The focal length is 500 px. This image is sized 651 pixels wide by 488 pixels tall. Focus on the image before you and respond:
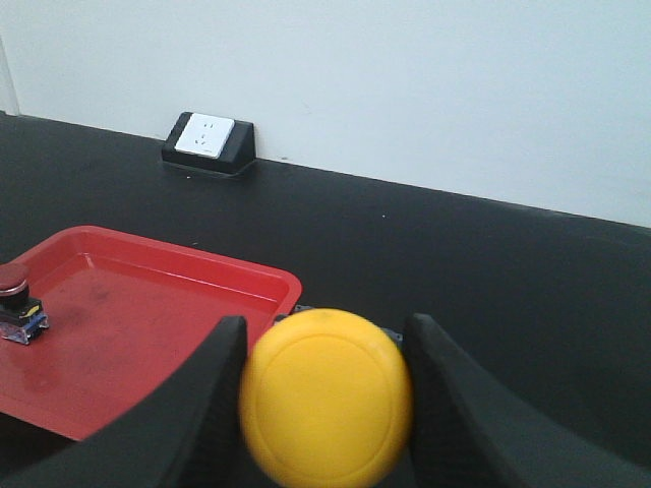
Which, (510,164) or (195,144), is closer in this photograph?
(510,164)

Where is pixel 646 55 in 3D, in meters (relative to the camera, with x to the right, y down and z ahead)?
(0.435, -0.234, 0.686)

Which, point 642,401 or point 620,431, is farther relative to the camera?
point 642,401

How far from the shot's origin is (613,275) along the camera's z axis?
67.5 cm

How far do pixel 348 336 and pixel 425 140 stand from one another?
773 mm

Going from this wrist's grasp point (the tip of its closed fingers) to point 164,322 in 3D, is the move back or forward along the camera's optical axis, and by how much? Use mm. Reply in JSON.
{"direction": "forward", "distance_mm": 431}

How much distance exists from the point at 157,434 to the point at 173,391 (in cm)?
1.3

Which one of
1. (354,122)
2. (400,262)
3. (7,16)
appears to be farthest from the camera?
(7,16)

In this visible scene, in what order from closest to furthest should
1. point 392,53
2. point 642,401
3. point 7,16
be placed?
point 642,401 → point 392,53 → point 7,16

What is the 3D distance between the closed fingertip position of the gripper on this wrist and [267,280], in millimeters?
473

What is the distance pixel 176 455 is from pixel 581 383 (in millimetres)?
530

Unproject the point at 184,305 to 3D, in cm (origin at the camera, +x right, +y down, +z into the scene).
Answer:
(-16.1, 9.0, 57.8)

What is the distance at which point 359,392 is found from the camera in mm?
83

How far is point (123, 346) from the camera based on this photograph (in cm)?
51.8

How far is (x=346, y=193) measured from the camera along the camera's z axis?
848mm

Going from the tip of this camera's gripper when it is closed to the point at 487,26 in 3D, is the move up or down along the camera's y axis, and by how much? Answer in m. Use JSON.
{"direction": "up", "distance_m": 0.320}

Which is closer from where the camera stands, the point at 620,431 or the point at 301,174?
the point at 620,431

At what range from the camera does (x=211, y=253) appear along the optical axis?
0.619 m

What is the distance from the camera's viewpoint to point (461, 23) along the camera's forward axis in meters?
0.740

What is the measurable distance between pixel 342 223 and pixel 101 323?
1.182ft

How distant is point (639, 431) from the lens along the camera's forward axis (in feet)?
1.510

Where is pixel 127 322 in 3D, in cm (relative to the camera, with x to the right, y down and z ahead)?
(-21.3, 10.3, 54.8)

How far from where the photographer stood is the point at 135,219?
0.748 m

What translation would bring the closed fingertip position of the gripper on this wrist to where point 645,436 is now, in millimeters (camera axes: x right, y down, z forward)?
(289, 159, 336)

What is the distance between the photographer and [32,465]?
405 millimetres

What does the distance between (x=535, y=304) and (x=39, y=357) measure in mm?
549

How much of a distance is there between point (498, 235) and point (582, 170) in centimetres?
17.4
